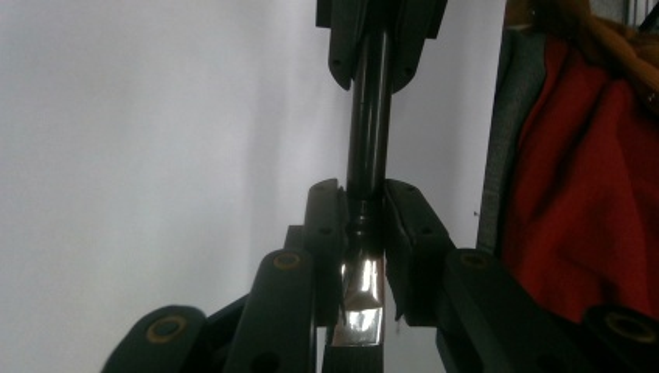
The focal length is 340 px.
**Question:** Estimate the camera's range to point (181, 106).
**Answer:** ~5.8 inches

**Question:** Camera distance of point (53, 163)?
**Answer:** ~5.4 inches

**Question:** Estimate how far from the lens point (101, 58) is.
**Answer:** ~5.7 inches

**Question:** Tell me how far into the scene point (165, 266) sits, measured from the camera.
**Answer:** ~5.5 inches

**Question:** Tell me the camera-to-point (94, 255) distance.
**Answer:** ~5.4 inches

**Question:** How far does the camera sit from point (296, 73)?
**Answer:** ~6.2 inches

